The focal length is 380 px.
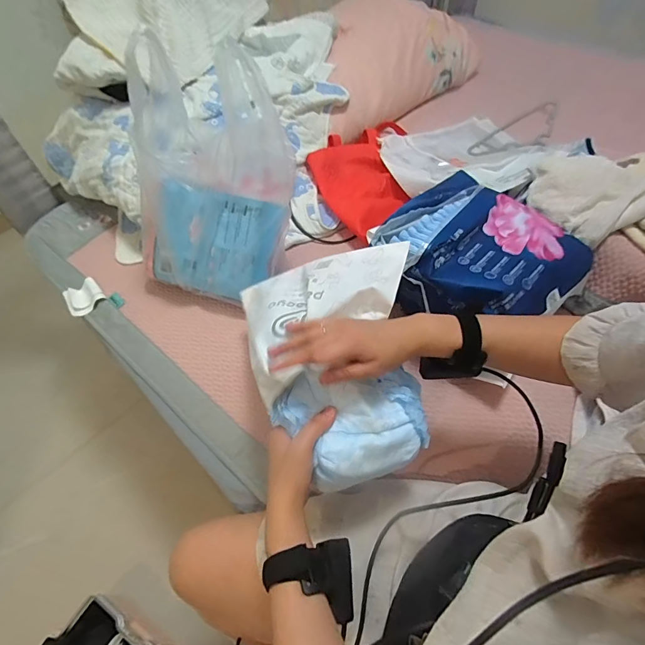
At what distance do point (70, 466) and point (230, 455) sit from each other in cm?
74.6

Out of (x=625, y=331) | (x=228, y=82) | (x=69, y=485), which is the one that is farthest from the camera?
(x=69, y=485)

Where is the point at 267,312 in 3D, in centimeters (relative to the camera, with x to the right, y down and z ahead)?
(-7.4, -1.4, 50.4)

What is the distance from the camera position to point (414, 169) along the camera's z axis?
0.797 metres

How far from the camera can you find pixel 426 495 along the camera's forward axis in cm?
49.1

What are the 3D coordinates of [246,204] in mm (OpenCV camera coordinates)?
(-127, -197, 632)

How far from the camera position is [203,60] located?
809mm

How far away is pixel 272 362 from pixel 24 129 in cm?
84.2

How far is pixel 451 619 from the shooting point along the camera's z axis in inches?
11.33

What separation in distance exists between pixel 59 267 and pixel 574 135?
1.256 meters

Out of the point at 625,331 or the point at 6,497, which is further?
the point at 6,497

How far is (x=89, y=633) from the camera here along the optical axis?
2.578 ft

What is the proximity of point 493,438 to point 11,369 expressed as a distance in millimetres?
1440

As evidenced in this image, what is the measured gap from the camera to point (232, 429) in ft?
1.898

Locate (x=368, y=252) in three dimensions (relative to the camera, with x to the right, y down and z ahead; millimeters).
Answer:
(61, -93, 501)

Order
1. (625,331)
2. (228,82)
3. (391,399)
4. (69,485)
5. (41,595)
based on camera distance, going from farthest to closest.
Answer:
(69,485) → (41,595) → (228,82) → (391,399) → (625,331)

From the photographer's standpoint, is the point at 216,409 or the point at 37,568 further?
the point at 37,568

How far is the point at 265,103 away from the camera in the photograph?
1.861 feet

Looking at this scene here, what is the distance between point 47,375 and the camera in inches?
49.46

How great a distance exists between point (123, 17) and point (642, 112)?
47.15 inches

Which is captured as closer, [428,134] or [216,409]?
[216,409]

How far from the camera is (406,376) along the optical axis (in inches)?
17.72

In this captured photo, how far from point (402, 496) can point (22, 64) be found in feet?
3.477
